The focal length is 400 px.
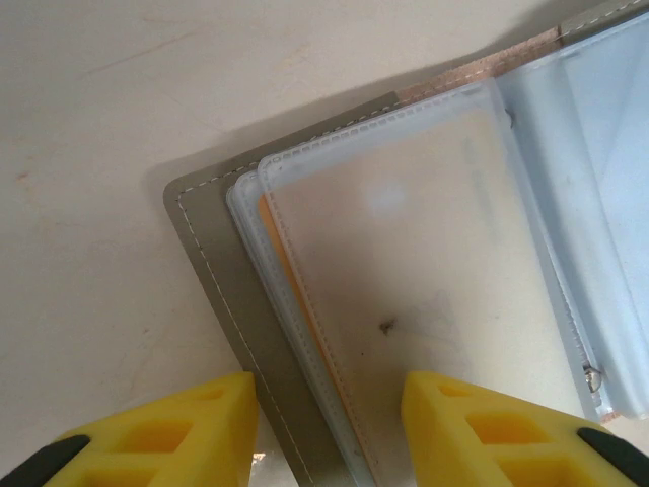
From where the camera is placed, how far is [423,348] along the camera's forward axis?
0.336 feet

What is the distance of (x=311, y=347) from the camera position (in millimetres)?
100

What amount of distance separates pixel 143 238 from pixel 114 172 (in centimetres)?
1.7

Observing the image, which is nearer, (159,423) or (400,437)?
(159,423)

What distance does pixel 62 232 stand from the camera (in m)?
0.093

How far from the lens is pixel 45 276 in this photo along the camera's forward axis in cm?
9.3

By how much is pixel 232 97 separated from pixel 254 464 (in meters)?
0.092

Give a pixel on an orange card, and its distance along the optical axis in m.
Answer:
[279,244], 0.100 m

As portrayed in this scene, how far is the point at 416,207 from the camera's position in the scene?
0.328ft

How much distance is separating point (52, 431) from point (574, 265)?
13.7cm

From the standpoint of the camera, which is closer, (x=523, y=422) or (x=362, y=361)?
(x=523, y=422)

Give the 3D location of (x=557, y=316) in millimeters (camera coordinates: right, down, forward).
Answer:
(62, 19, 105)

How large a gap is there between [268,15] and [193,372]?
0.089 meters

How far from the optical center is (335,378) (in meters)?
0.100

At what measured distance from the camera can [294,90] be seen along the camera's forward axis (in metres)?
0.097

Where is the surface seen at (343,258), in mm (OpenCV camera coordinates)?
(5, 4, 101)

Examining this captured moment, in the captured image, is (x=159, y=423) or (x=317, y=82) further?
(x=317, y=82)

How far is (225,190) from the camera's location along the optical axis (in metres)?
0.096
